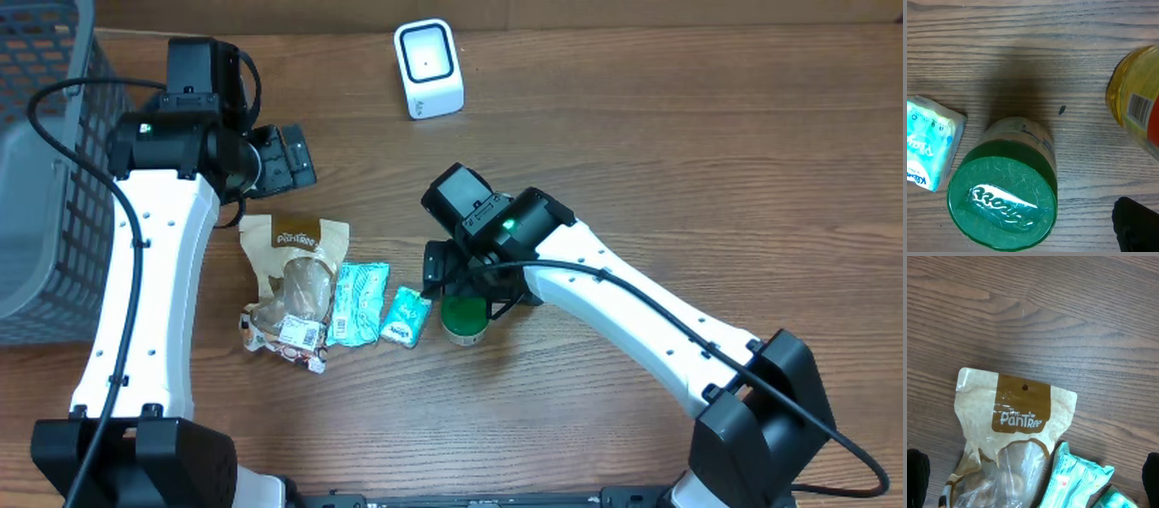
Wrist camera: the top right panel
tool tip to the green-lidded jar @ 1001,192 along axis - 2.7 cm
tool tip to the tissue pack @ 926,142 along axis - 9.7 cm
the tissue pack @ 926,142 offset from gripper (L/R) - Left 6.7 cm
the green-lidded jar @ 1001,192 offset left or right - Left 0.2 cm
